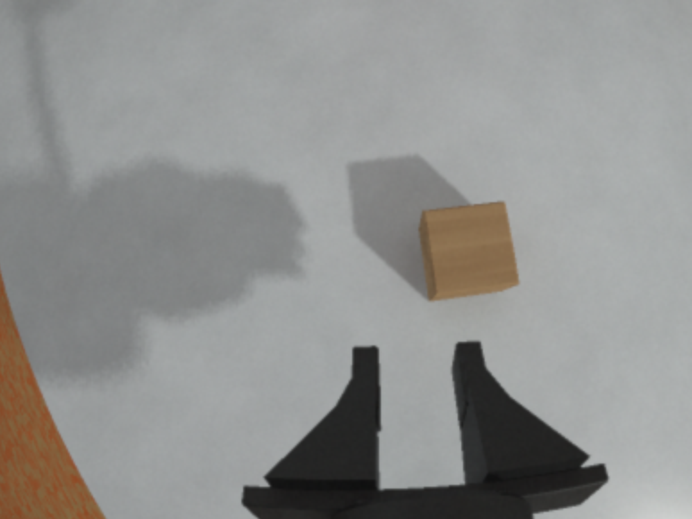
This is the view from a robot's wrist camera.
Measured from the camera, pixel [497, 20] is 9.7 inches away.
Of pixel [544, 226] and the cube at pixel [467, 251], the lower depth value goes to the cube at pixel [467, 251].
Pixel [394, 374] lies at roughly 8.6 inches from the camera.
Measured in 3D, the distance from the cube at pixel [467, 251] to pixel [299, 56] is 6.5 inches.
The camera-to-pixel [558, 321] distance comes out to 8.4 inches.
